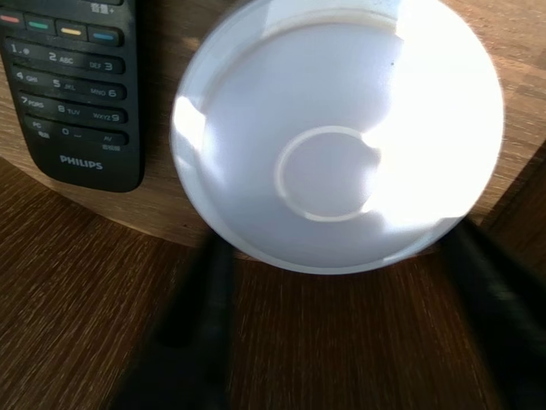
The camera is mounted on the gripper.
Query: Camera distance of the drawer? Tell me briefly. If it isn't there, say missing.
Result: missing
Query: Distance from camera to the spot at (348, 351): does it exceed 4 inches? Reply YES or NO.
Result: YES
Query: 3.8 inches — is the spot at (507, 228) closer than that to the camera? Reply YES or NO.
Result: NO
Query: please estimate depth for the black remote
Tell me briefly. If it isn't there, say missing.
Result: Close to 5.0 inches.
